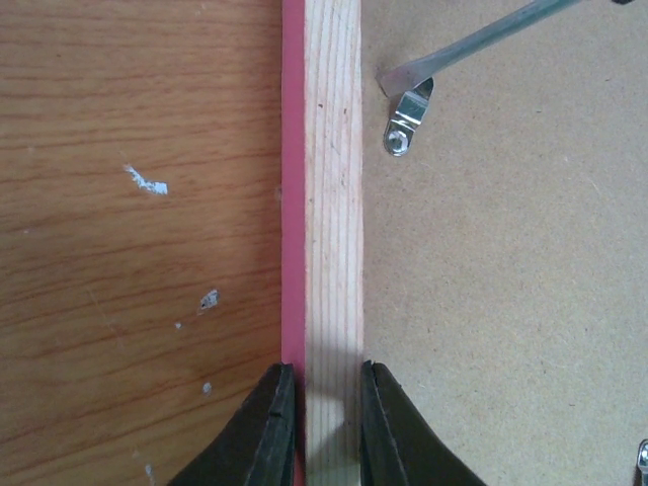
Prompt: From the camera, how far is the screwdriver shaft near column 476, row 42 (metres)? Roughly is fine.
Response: That's 0.12 m.

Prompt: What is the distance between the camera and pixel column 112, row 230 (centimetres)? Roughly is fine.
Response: Depth: 9 cm.

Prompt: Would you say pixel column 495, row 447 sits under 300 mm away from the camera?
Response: Yes.

